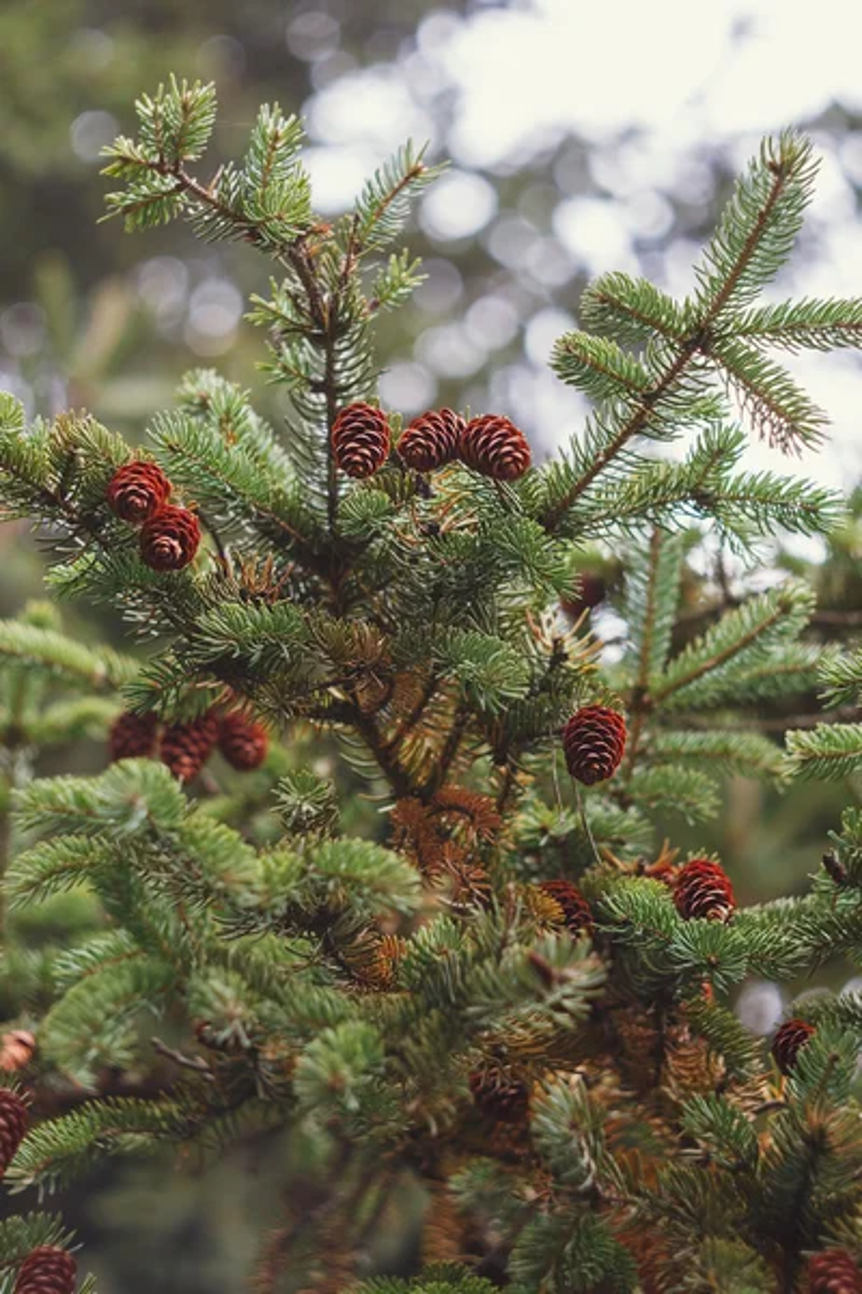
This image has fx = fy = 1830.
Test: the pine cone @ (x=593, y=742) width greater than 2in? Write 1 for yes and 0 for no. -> 0
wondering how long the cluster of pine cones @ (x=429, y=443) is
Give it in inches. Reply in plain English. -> Along its longest axis, the cluster of pine cones @ (x=429, y=443) measures 3.4in.
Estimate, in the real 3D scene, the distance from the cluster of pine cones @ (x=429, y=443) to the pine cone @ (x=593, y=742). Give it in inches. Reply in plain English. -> The 3D distance between the cluster of pine cones @ (x=429, y=443) and the pine cone @ (x=593, y=742) comes to 6.0in.
